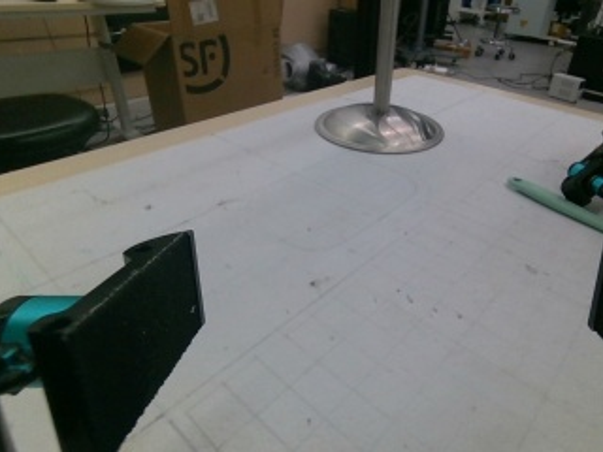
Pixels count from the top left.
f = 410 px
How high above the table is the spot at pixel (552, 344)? 0.0 cm
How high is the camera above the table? 17.3 cm
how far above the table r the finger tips 10.5 cm
